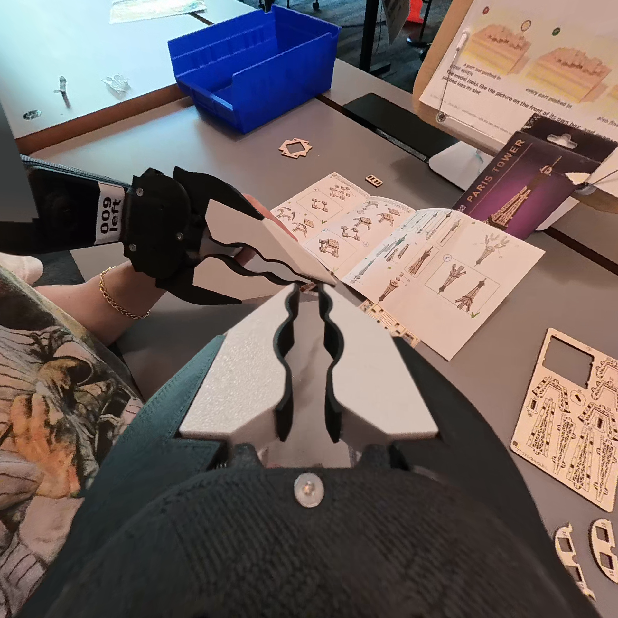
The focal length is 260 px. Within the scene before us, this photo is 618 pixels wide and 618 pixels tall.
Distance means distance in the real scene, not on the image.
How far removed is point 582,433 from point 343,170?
488 mm

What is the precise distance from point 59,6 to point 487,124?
1410 millimetres

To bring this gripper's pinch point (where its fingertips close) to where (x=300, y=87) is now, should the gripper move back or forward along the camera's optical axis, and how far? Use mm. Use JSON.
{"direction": "forward", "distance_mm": 396}

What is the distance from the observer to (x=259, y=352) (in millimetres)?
87

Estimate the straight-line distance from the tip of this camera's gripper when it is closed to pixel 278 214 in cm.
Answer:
31.1

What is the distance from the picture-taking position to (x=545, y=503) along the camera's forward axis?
9.59 inches

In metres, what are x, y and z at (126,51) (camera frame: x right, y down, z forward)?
(-0.477, -0.676, 0.680)

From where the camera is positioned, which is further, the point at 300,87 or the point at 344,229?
the point at 300,87

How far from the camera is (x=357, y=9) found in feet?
9.357

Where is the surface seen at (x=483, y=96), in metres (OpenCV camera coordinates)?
(0.225, -0.275, 0.335)

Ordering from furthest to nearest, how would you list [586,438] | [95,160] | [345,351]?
[95,160], [586,438], [345,351]

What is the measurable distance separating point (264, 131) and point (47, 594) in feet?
2.127

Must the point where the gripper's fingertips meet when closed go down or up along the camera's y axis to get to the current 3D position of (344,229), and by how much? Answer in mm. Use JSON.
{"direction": "up", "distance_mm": 107}

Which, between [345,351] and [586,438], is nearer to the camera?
[345,351]

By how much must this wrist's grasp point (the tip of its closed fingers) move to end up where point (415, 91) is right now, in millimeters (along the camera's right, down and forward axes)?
(160, -311, 235)

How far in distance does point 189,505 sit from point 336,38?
0.767 meters

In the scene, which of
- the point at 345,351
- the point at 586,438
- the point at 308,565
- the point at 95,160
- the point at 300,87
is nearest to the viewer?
the point at 308,565

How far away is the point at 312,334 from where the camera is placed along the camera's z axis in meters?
0.328

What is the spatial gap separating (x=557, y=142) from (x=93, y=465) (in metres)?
0.554

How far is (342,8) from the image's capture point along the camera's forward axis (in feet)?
9.454

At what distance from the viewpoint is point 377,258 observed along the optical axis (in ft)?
1.168

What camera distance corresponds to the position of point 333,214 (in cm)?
42.3

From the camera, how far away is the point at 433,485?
5.0cm

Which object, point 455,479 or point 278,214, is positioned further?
point 278,214

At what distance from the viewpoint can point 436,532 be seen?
0.145ft

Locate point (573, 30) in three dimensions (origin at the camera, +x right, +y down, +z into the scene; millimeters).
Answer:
(283, -297, 277)

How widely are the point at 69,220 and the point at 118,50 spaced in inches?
36.03
